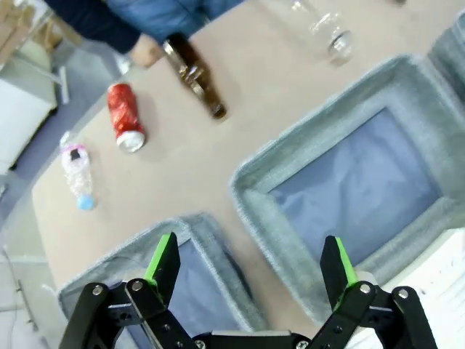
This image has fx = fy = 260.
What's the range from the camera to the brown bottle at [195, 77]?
That's 40.4 cm.
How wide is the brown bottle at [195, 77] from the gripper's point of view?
Looks like 5.1 cm.
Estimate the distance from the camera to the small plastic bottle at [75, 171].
45.1 cm or so.
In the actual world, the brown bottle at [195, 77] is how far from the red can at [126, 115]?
Approximately 14.2 cm.
